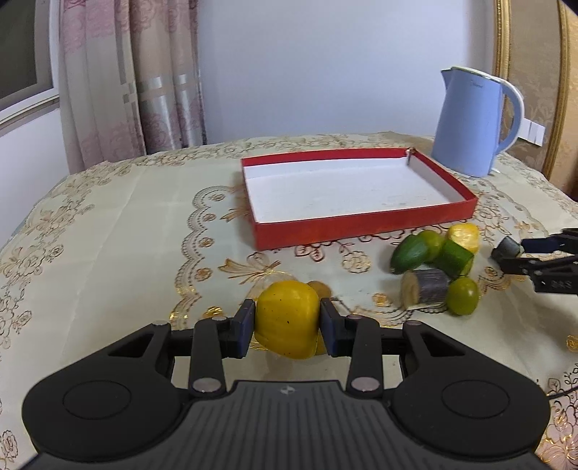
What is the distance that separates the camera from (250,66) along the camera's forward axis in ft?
3.381

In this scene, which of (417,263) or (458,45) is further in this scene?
(458,45)

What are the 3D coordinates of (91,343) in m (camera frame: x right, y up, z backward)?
(-0.175, -0.092, -0.182)

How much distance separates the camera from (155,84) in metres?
0.689

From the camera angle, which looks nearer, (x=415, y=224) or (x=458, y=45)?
(x=415, y=224)

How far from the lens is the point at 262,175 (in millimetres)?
418

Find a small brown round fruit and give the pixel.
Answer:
(320, 288)

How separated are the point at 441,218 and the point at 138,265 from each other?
0.375m

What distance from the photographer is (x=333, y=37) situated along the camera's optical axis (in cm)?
89.3

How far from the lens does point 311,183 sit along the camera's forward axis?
40.0 centimetres

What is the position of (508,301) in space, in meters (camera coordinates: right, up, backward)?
(0.240, -0.066, -0.213)

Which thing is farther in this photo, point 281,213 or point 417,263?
point 281,213

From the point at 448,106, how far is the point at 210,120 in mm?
1091

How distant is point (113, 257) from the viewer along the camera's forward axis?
274 mm

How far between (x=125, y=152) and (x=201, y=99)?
2.020ft

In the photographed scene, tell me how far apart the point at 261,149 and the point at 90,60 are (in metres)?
0.612

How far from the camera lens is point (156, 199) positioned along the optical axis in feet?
1.248

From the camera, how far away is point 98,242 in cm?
29.7
